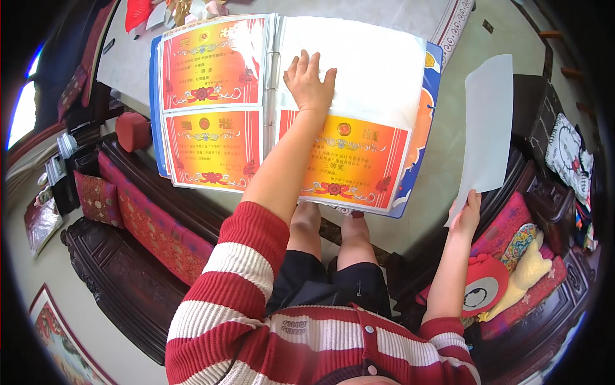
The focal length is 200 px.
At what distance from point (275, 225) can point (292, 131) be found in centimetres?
15.5

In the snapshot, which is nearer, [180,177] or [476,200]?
[476,200]

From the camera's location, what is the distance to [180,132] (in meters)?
0.412

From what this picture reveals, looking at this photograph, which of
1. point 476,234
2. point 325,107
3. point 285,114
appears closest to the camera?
point 325,107

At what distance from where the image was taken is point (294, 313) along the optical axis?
0.226 meters

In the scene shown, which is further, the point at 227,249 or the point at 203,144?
the point at 203,144

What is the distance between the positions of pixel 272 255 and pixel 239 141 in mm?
279

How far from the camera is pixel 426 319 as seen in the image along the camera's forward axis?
0.303 metres

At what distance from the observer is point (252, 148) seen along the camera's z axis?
1.363 ft

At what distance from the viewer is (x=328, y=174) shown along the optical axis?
45.0 centimetres

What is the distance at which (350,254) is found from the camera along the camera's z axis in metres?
0.600

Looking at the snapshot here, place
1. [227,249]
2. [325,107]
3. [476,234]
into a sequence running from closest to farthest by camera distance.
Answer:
[227,249], [325,107], [476,234]

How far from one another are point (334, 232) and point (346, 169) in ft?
2.679

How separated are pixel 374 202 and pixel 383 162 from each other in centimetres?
9.9

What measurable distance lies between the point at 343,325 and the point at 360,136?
35.2 cm

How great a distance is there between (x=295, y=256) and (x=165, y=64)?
654 millimetres

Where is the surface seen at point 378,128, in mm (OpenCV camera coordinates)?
(149, -141, 377)

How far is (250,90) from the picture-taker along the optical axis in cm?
35.2

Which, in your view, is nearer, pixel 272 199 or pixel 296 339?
pixel 296 339

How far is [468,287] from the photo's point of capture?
0.516 meters

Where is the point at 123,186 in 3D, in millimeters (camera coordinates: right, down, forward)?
(-1161, -61, 826)

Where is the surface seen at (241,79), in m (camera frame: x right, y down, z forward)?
(-0.137, -0.240, 0.339)

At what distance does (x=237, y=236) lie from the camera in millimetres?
237
